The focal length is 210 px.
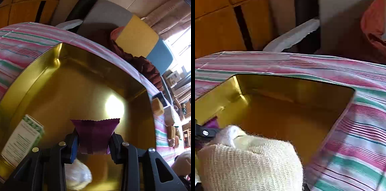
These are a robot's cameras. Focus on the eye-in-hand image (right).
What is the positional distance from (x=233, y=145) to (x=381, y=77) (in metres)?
0.40

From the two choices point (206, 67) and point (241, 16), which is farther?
point (241, 16)

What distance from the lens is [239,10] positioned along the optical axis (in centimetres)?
121.6

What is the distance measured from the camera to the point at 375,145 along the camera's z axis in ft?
0.86

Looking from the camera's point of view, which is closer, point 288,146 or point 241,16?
point 288,146

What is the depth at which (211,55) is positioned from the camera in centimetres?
82.3

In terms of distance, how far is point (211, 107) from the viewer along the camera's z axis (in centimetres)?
40.4

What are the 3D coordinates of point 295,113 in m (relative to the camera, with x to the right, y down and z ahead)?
(0.009, 0.031, 0.360)

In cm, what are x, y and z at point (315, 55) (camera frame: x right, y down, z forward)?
(7.2, -11.5, 57.8)

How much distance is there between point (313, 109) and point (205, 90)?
1.039 ft

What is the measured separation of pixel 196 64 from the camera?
76.7cm

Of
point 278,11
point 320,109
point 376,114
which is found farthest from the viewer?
point 278,11

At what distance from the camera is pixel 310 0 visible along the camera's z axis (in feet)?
3.65

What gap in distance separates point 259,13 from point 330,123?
1247mm

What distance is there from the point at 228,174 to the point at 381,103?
32.0 cm

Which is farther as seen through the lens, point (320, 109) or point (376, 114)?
point (320, 109)

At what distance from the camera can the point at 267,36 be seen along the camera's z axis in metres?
1.46

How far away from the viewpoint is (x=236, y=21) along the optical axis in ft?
4.00

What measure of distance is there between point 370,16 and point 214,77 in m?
0.66

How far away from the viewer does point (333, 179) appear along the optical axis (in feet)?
0.75

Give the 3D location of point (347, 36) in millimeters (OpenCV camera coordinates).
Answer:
(248, -254, 832)

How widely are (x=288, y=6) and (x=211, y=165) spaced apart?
58.38 inches

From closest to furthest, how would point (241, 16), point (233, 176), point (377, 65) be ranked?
point (233, 176)
point (377, 65)
point (241, 16)
